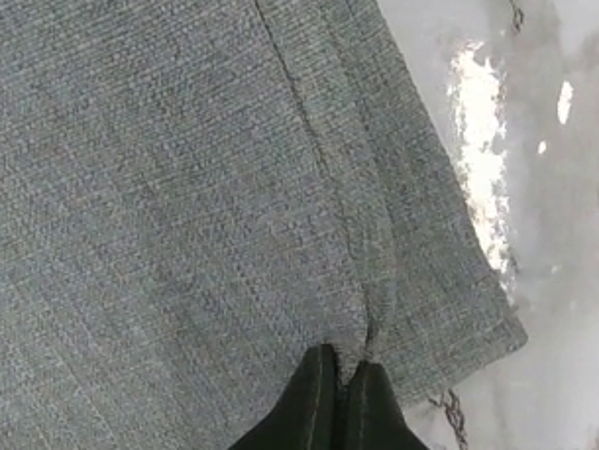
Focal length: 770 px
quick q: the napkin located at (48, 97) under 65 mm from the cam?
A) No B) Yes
A

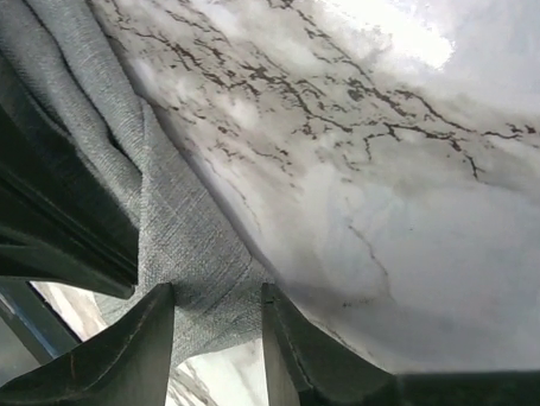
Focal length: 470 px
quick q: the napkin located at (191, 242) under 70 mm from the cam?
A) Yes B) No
B

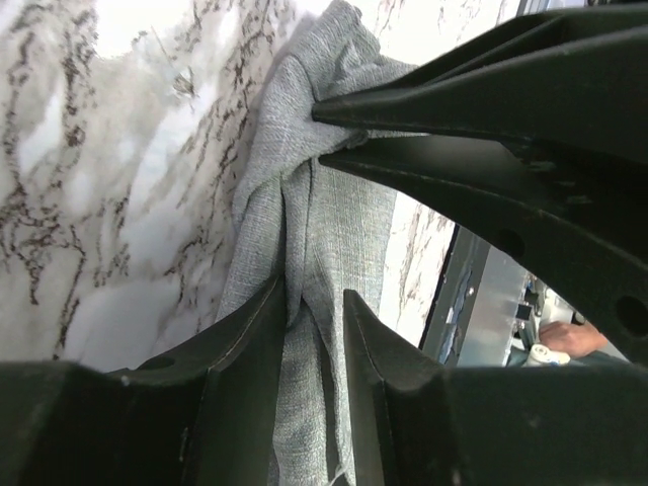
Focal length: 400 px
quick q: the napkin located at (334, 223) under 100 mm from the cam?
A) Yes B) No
B

